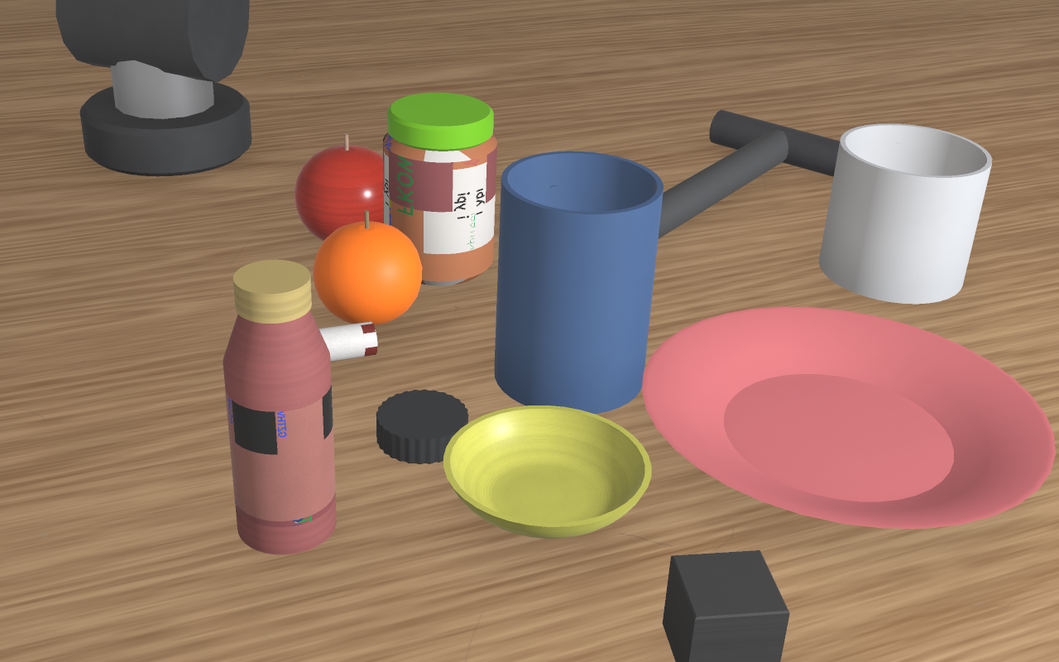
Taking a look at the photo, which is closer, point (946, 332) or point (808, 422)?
point (808, 422)

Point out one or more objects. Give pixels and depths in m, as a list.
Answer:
- cap (419, 425): 0.603 m
- bowl (547, 470): 0.593 m

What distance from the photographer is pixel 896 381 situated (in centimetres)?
67.3

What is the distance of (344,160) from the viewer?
770mm

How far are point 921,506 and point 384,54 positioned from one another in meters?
0.743

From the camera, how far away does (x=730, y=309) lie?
751 mm

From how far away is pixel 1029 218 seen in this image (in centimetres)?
89.2

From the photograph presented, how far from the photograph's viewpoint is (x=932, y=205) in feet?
2.414

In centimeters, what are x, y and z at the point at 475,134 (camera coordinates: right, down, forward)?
(-3.1, -11.2, 71.8)

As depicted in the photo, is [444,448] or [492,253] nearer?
[444,448]

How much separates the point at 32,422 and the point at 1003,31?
108.6cm

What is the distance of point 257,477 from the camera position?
519 millimetres

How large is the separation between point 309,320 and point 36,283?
0.313 meters

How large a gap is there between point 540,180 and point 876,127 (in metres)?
0.265

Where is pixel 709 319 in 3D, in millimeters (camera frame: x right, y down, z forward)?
(99, -6, 692)

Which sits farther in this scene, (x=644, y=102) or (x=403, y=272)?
(x=644, y=102)

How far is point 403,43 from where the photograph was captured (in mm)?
1190

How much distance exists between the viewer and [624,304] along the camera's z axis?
0.619 meters
